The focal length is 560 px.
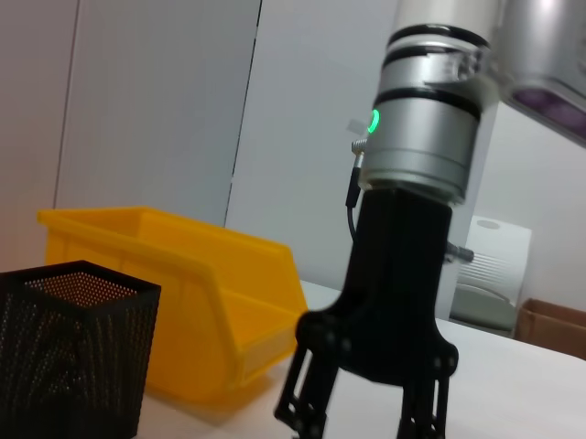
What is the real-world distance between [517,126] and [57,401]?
8.255 ft

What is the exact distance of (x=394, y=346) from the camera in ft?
0.921

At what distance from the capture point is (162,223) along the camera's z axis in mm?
594

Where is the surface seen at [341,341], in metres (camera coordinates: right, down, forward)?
(0.027, 0.058, 0.271)

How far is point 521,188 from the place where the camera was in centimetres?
252.8

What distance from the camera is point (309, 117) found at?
3.034 feet

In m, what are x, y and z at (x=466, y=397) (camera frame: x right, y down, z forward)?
(0.181, 0.177, 0.567)

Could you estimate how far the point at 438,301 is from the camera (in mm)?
892

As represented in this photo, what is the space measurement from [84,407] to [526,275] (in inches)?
100.39

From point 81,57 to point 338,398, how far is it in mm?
432

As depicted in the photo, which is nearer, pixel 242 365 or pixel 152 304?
pixel 152 304

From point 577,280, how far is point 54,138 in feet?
8.149

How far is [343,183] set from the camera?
917 mm

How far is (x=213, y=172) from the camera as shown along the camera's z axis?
90.8 centimetres

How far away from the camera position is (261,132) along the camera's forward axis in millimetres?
953

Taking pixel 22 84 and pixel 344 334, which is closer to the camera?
pixel 344 334

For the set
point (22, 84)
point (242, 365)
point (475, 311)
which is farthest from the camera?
point (475, 311)

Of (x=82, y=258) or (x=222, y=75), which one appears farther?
(x=222, y=75)

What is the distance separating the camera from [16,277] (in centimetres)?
35.2

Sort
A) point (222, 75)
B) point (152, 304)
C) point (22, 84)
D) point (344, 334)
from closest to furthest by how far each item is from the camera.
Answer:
1. point (344, 334)
2. point (152, 304)
3. point (22, 84)
4. point (222, 75)

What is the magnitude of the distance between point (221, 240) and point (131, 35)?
27.8 centimetres

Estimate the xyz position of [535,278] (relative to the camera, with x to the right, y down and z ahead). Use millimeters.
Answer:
(1129, 256, 2563)

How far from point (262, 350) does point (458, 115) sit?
25.6cm
